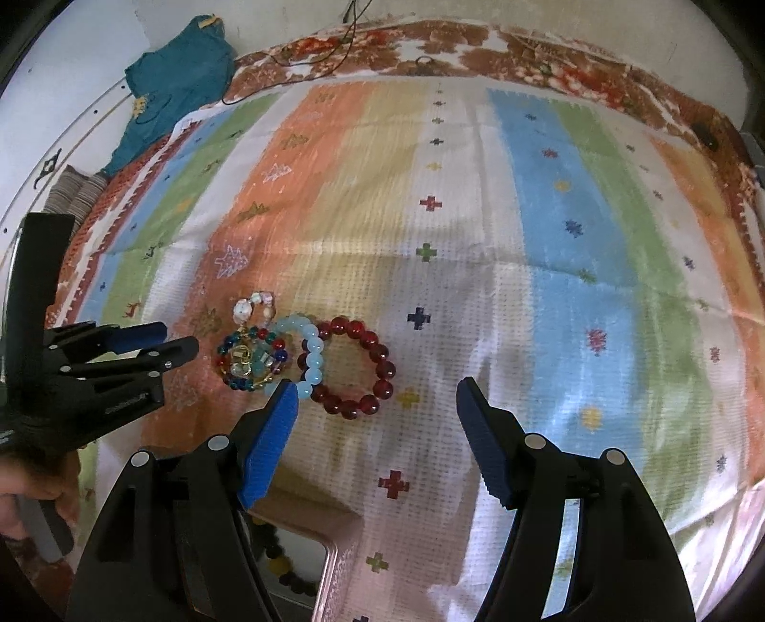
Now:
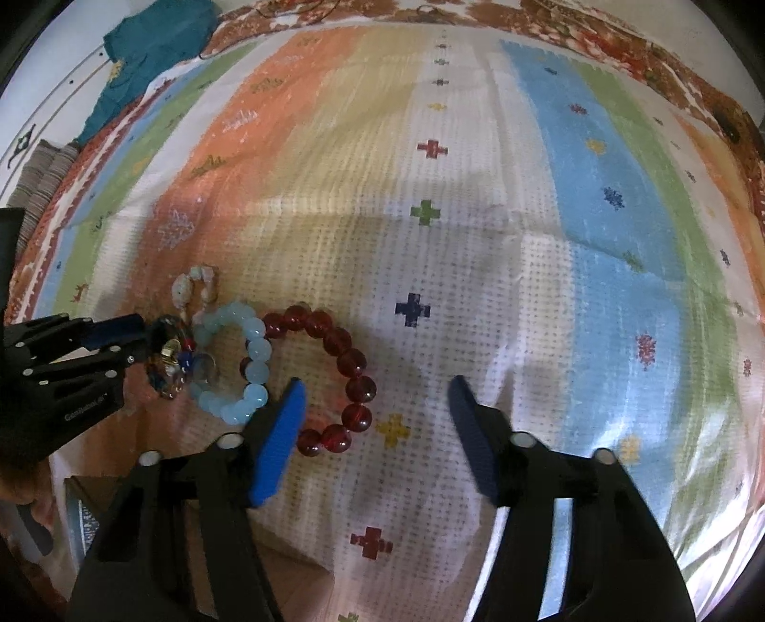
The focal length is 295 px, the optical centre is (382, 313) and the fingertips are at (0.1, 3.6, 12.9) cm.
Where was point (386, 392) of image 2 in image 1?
[402, 372]
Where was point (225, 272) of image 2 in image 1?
[279, 295]
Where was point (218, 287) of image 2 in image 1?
[275, 306]
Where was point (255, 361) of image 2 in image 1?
[313, 352]
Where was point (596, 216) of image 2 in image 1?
[556, 244]
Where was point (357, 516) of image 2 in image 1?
[384, 462]
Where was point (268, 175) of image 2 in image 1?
[307, 223]
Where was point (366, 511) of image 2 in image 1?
[390, 458]
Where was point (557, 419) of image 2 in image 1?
[525, 390]
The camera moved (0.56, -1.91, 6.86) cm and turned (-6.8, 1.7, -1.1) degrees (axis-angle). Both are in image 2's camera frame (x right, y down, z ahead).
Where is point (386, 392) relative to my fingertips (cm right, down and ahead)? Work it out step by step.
Same point in image 1: (402, 372)
Lens distortion: small
Without the rotation = (402, 372) rotated by (6.8, -1.7, 1.1) degrees = (392, 336)
Parallax in y = 336 − 392 = -56 px
Pixels from centre = 336 − 313 = 23 px
Depth = (focal length × move down − pixels from centre × move ahead) / parallax = (295 × (-1.91) − 23 × 6.86) / (-56) = (-563.45 − 157.78) / (-56) = -721.23 / (-56) = 12.9 cm
Right of the camera = (x − centre x) × depth / focal length = (386 − 382) × 12.9 / 295 = 0.2 cm
Down from the camera = (y − centre y) × depth / focal length = (392 − 313) × 12.9 / 295 = 3.5 cm
Offset = (right, down, depth) − fingertips = (0.2, 3.5, 12.9) − (0.1, 3.6, 12.9) = (0.1, -0.1, 0.0) cm
Would closing now pinch that exact spot? yes
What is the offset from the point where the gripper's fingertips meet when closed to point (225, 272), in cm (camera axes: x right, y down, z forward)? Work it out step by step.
Same point in image 1: (279, 295)
Lens distortion: too large to triangulate
Estimated depth ≈ 16.3 cm
Right of the camera ≈ -9.7 cm
Down from the camera ≈ -2.5 cm
Offset = (right, down, depth) − fingertips = (-9.7, -2.5, 16.3) − (0.1, 3.6, 12.9) = (-9.8, -6.1, 3.4) cm
Would closing now pinch that exact spot? no
